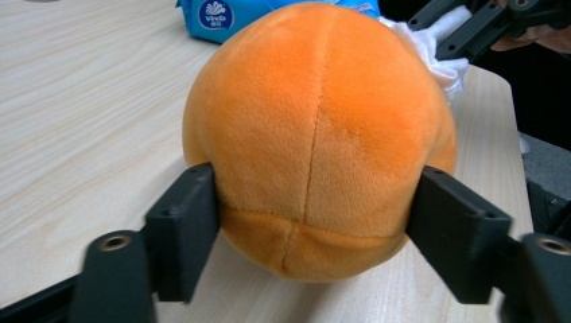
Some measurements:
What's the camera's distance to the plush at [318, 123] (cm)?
7.7cm
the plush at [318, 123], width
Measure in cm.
7.5cm
